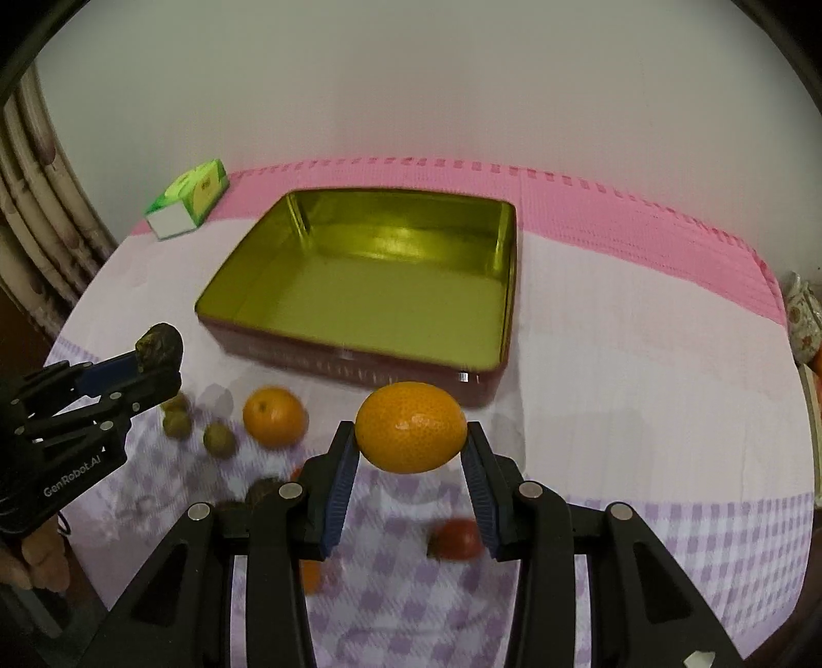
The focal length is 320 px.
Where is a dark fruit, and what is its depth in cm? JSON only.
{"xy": [161, 343], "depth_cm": 14.1}
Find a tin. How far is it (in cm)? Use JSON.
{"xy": [360, 360], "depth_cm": 18.4}
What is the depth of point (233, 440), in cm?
19.3
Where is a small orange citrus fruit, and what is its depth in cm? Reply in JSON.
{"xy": [411, 427], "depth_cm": 10.2}
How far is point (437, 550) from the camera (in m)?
0.145
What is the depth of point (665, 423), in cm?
18.1
